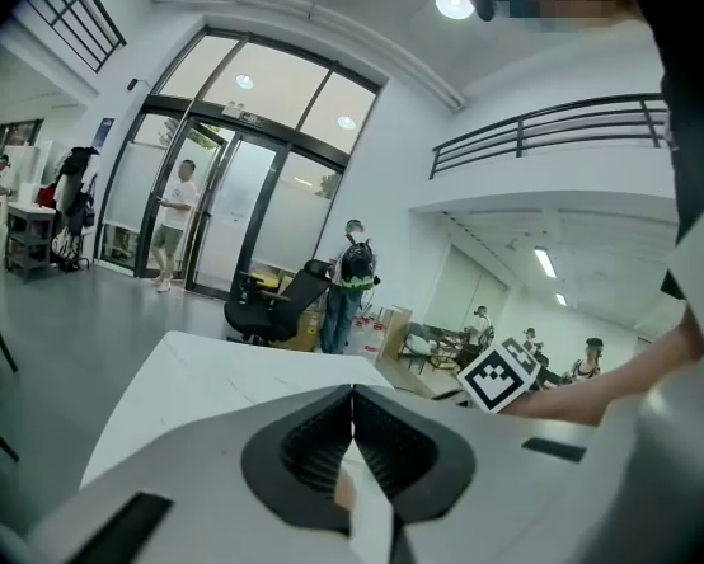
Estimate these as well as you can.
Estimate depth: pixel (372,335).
90.9 in.
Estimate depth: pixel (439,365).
141.4 in.
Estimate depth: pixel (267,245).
105.2 in.
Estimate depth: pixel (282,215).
105.0 in.
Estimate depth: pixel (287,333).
59.2 in.
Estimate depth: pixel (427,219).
127.7 in.
